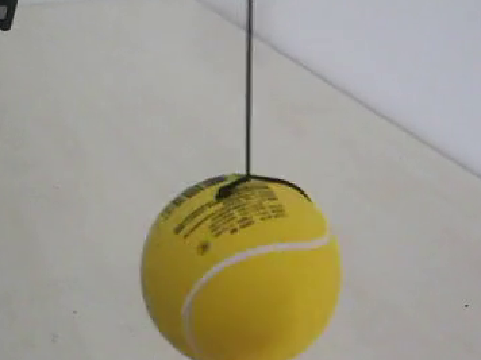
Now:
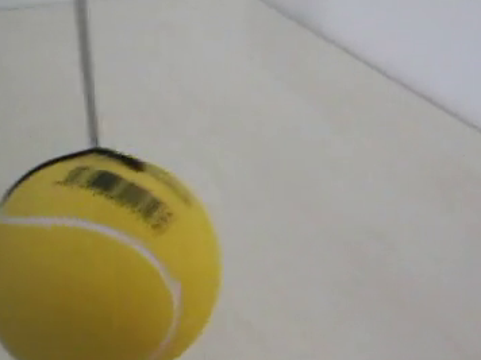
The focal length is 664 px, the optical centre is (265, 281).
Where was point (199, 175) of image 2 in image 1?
[166, 178]
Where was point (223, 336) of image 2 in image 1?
hidden
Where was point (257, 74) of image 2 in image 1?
[212, 81]
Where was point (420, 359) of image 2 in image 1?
[379, 344]
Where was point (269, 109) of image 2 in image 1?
[227, 115]
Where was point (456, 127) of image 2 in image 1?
[398, 135]
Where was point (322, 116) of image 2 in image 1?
[276, 123]
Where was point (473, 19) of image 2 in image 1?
[414, 37]
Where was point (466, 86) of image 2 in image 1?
[408, 98]
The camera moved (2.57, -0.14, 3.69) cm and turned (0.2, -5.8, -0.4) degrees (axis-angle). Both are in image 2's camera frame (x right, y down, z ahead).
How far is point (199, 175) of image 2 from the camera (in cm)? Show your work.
Same point in image 1: (166, 178)
Lens distortion: small
Corrected for the turn = (166, 178) rotated by (-0.2, 5.8, 0.4) degrees = (235, 181)
Parallax in x = 235 - 199 = 36 px
Pixels from centre = 235 - 265 = -30 px
Depth = (focal length * move right - pixels from centre * move ahead) / parallax = (664 * 2.57 - (-30) * 3.69) / 36 = (1706.48 - (-110.7)) / 36 = 1817.18 / 36 = 50.5 cm
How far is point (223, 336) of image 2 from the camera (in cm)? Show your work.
Same point in image 1: hidden, so can't triangulate
Estimated depth: about 36.0 cm
